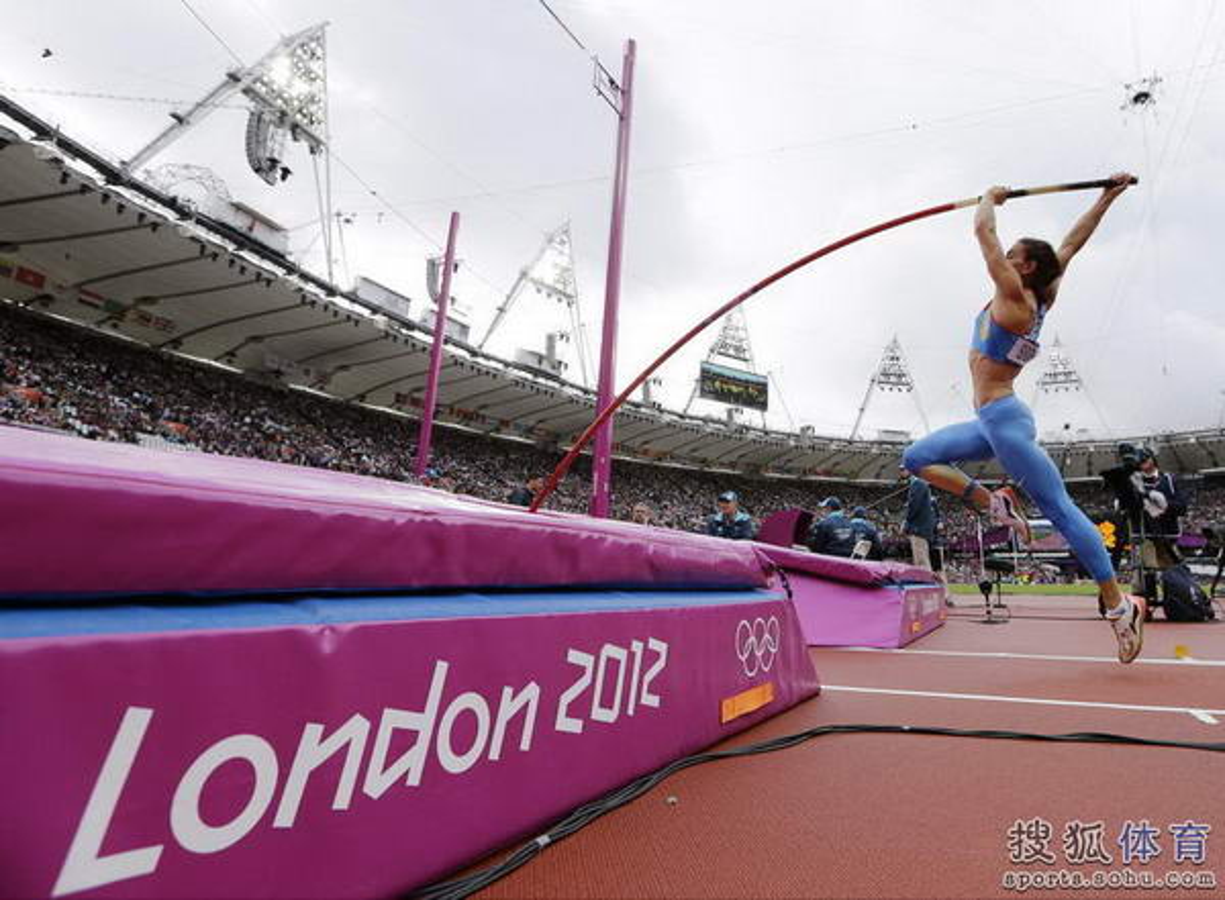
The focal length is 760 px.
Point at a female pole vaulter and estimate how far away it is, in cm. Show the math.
Pixel: (1013, 419)
Edges: (997, 190), (1119, 660)
Apparent span = sqrt((1119 - 997)^2 + (660 - 190)^2) = 486 px
Physical span ≈ 191.3 cm
Depth = focal length * physical span / apparent span = 760 * 191.3 / 486 = 299.2 cm
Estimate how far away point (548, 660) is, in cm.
156.1
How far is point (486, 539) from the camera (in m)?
1.555
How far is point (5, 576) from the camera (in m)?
1.040
